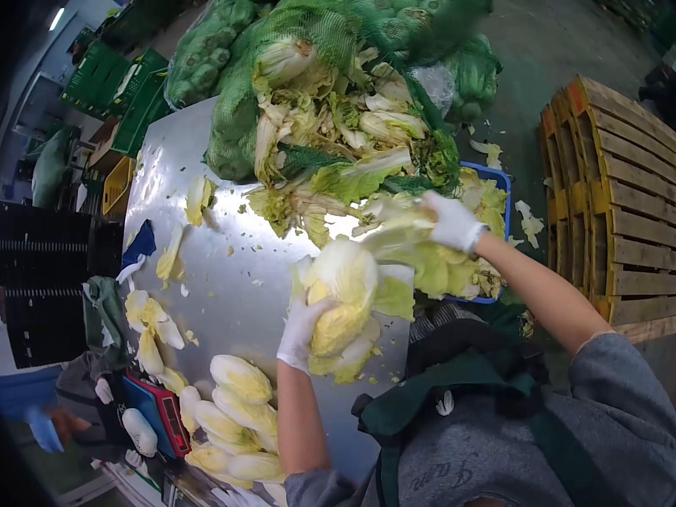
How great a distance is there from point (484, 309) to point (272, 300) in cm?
116.1

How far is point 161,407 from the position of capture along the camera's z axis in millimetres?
632

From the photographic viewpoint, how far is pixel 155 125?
83.9 cm

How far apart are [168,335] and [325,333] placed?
65.1 centimetres

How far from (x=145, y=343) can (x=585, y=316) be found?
3.726 feet

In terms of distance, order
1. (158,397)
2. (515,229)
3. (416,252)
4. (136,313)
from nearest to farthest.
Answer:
1. (416,252)
2. (158,397)
3. (136,313)
4. (515,229)

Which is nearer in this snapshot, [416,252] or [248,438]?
[416,252]

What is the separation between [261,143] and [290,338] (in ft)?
1.222

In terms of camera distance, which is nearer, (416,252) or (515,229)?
(416,252)

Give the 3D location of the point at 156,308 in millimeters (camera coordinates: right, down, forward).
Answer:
(-624, 181, 711)

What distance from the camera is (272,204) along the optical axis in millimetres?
548

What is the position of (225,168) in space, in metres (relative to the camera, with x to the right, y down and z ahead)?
(-0.286, -0.211, 0.586)

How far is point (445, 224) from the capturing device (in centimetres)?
36.4

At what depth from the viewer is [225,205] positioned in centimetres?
66.2

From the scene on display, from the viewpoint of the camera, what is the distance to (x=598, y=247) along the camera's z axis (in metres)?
0.627

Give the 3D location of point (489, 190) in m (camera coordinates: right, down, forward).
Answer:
(0.659, -0.282, 0.978)

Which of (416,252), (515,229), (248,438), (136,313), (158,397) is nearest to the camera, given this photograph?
(416,252)

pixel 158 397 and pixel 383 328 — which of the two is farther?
pixel 158 397

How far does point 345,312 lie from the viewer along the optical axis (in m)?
0.386

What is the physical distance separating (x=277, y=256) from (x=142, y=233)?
2.014 ft

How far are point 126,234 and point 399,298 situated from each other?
110.3 centimetres

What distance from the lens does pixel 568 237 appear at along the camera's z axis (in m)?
0.874

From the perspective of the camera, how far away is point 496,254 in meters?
0.301
